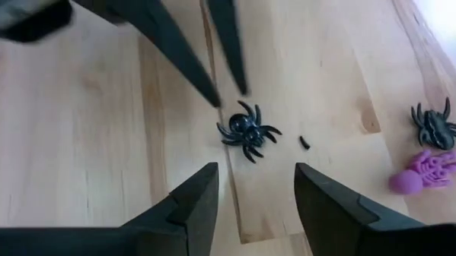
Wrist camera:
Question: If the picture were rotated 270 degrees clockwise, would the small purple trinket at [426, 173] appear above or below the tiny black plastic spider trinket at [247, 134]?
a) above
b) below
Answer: a

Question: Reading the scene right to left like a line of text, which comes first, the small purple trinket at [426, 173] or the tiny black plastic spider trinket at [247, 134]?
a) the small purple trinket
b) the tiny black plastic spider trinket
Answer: a

